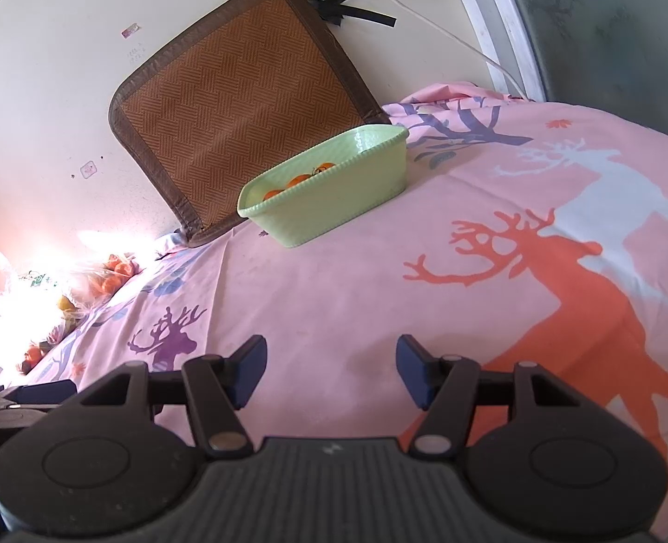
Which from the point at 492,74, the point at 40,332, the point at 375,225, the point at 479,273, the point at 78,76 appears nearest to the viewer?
the point at 479,273

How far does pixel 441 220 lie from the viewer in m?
0.25

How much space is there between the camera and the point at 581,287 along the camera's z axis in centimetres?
14.3

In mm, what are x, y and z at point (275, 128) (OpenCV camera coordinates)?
(-94, -229, 517)

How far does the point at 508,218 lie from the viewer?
0.21 meters

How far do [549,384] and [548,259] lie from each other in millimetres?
122

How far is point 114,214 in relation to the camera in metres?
0.55

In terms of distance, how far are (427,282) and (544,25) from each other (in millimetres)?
491

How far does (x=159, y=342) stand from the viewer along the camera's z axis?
281 mm

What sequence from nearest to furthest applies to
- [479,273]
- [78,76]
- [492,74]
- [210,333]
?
[479,273], [210,333], [78,76], [492,74]

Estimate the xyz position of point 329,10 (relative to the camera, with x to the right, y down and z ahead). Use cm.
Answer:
(-0.6, -42.4, 44.8)

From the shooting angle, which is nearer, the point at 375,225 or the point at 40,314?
the point at 375,225

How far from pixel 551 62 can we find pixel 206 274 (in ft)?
1.97

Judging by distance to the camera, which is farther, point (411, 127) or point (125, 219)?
point (125, 219)

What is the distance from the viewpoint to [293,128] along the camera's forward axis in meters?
0.52

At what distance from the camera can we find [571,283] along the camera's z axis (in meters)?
0.15

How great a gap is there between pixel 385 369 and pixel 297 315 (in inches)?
3.30

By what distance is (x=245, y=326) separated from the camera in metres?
0.24

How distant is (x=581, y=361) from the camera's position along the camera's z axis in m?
0.12

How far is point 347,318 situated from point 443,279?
62 mm

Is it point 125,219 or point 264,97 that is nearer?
point 264,97

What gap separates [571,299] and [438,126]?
38.0 centimetres

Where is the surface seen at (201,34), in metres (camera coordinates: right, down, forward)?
(-0.209, -0.375, 0.426)
